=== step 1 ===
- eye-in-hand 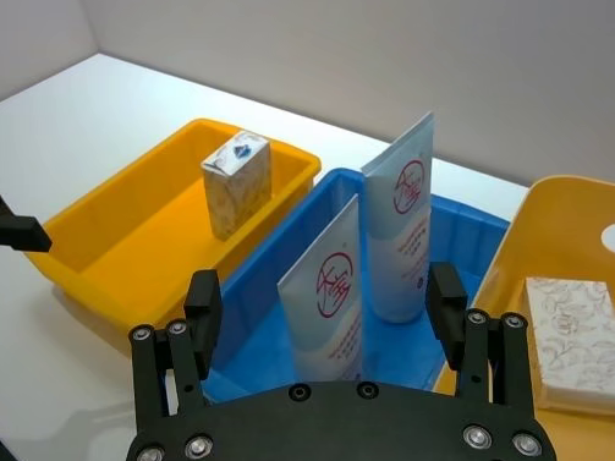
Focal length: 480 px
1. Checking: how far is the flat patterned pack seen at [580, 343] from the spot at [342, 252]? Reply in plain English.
Around 21.3 cm.
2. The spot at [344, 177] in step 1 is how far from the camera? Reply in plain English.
Its depth is about 46.1 cm.
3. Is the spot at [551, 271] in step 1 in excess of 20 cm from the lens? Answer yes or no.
Yes.
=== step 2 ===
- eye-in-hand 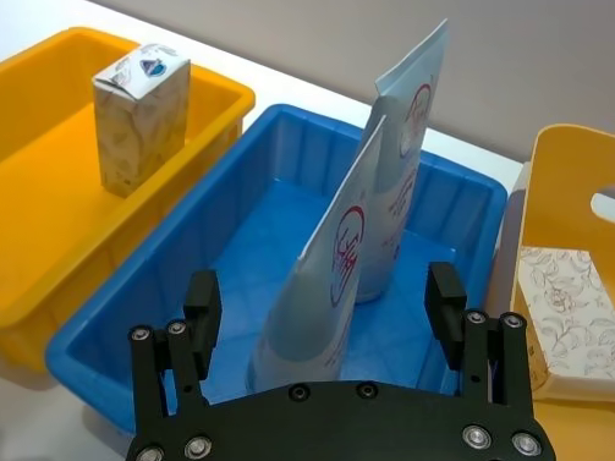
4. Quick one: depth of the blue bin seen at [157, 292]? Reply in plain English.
That's 26.1 cm.
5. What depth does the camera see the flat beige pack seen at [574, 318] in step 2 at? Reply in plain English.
Depth: 29.8 cm.
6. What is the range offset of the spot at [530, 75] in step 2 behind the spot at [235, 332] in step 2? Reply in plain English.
By about 9.5 cm.
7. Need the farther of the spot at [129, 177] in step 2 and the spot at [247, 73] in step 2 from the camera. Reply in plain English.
The spot at [247, 73] in step 2 is the more distant one.
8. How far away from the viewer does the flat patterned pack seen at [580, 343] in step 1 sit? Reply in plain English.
I'd say 34.9 cm.
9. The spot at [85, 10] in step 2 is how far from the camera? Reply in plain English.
Looks like 53.1 cm.
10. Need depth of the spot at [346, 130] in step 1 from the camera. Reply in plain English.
About 63.2 cm.
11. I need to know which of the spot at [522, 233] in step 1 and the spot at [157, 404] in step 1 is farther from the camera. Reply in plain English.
The more distant is the spot at [522, 233] in step 1.
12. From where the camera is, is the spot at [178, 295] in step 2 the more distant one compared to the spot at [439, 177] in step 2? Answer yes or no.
No.
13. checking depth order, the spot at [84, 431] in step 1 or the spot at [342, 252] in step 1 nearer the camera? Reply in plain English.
The spot at [342, 252] in step 1 is closest.
